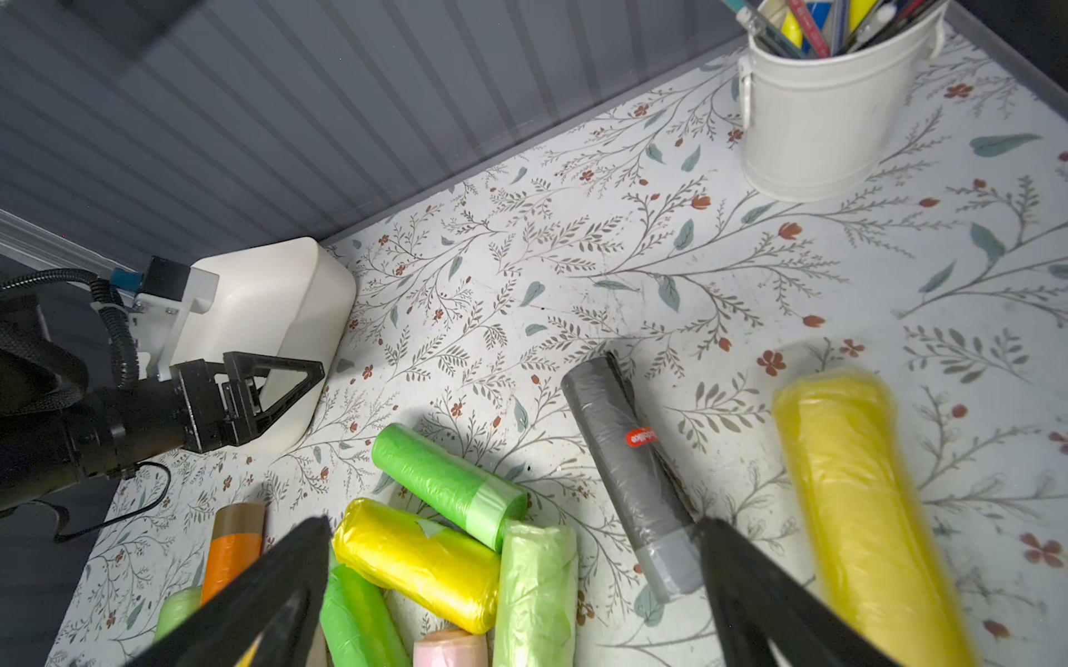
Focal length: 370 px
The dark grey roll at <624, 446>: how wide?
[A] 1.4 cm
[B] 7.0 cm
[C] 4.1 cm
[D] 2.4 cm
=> [C] 4.1 cm
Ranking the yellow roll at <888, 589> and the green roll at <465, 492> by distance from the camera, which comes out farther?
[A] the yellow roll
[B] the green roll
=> [B] the green roll
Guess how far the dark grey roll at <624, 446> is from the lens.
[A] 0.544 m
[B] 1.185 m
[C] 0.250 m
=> [C] 0.250 m
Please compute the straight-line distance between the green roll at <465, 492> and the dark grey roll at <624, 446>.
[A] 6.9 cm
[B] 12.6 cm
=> [B] 12.6 cm
